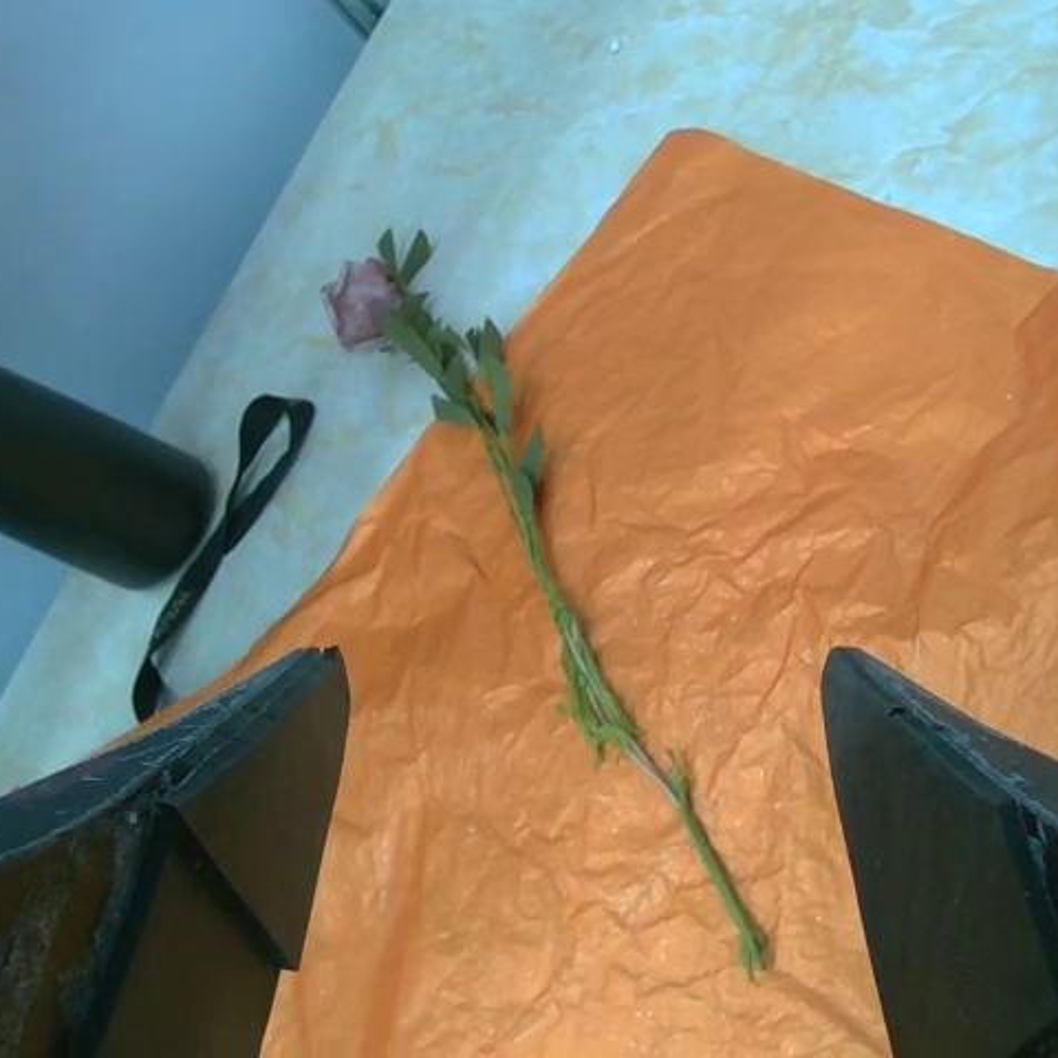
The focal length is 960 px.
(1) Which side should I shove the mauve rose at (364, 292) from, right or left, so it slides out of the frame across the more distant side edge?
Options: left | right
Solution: left
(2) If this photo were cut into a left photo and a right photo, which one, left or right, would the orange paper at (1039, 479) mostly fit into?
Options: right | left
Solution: right
